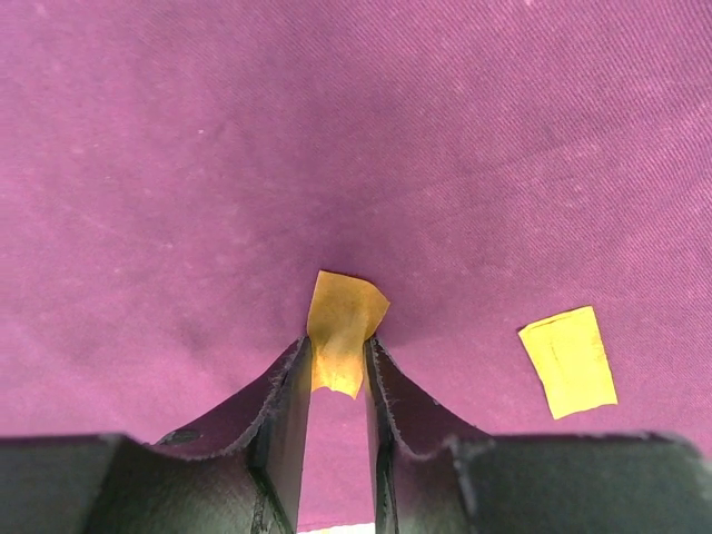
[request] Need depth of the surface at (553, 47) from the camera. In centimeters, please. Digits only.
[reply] 9.0
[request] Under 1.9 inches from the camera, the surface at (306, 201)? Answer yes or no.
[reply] No.
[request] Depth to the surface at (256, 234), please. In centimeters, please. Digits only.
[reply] 12.3
